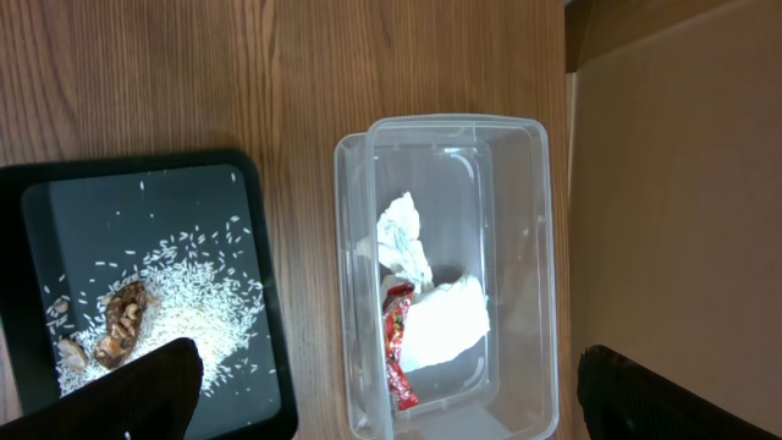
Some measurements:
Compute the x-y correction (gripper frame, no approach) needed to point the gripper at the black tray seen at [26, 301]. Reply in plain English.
It's 283 mm to the left and 117 mm down.

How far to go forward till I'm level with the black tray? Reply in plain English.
It's 173 mm.

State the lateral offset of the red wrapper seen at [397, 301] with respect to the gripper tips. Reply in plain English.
Roughly 4 mm to the right.

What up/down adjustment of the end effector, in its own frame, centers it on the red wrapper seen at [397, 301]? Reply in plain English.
It's 160 mm down in the gripper's frame.

